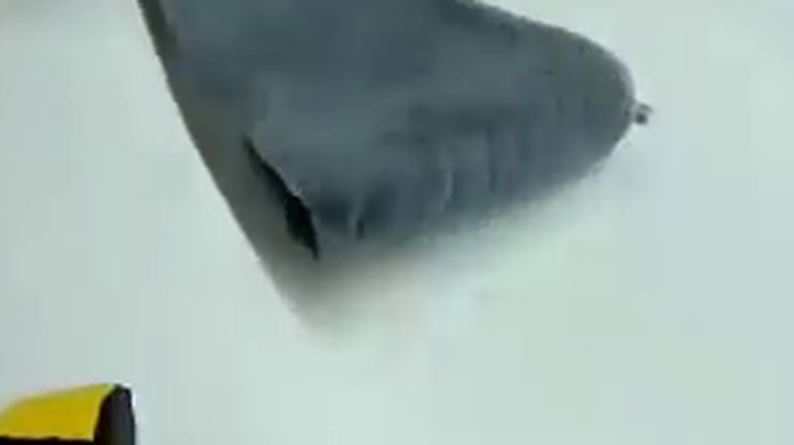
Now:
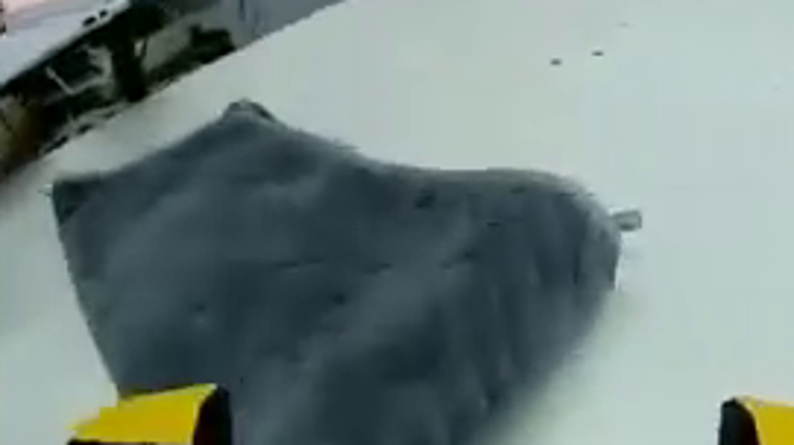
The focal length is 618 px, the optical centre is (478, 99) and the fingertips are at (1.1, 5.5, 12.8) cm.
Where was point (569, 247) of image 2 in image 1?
[608, 103]
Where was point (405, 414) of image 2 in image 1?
[462, 156]
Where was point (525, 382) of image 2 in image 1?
[544, 178]
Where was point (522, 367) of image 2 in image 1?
[547, 167]
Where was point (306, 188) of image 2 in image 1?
out of view
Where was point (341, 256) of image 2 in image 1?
[415, 40]
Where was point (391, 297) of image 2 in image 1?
[459, 80]
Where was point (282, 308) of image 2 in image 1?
[358, 58]
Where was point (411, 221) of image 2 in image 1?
[487, 36]
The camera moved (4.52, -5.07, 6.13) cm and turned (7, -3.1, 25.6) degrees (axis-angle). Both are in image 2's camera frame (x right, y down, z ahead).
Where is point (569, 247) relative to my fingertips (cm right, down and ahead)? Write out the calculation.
Match in image 1: (608, 103)
Lens distortion: small
With the camera's turn undone = (608, 103) rotated by (-7, 3.1, -25.6) degrees = (648, 112)
Shift in y = 112 - 247 = -135 px
Pixels from centre = 112 - 99 = 13 px
Depth = (focal length * move down - pixels from centre * move ahead) / shift = (618 * (-5.07) - 13 * 6.13) / (-135) = (-3133.26 - 79.69) / (-135) = -3212.95 / (-135) = 23.8 cm
Right of the camera: about 3.6 cm
Down from the camera: about 5.9 cm
Offset = (right, down, depth) - fingertips = (3.6, 5.9, 23.8) - (1.1, 5.5, 12.8) = (2.5, 0.4, 11.0) cm
Would the fingertips close on that exact spot? no
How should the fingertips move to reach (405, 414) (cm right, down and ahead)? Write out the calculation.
Match in image 1: (462, 156)
Lens distortion: too large to triangulate
Depth: about 18.4 cm
Right of the camera: about -2.4 cm
Down from the camera: about 10.4 cm
Offset = (right, down, depth) - fingertips = (-2.4, 10.4, 18.4) - (1.1, 5.5, 12.8) = (-3.5, 4.9, 5.6) cm
Would the fingertips close on that exact spot? no
